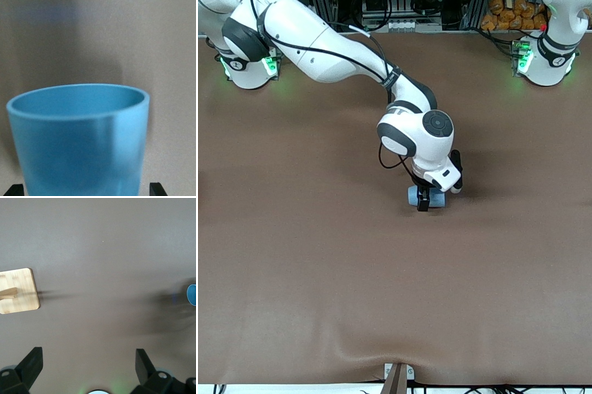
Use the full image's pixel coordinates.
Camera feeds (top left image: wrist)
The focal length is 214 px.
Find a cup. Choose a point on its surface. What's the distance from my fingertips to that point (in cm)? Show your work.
Where the fingertips would meet: pixel (87, 188), depth ≈ 16.4 cm
Cup: pixel (81, 159), depth ≈ 10.7 cm
Ahead = object depth - fingertip depth = 10.7 - 16.4 = -5.7 cm
Right of the fingertips ≈ 0.1 cm
Down from the fingertips ≈ -3.5 cm
Straight-line distance = sqrt(ahead^2 + right^2 + down^2) = sqrt((-5.7)^2 + 0.1^2 + (-3.5)^2) = 6.7 cm
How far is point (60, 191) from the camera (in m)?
0.112
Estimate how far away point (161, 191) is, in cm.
13.5
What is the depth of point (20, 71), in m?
0.153
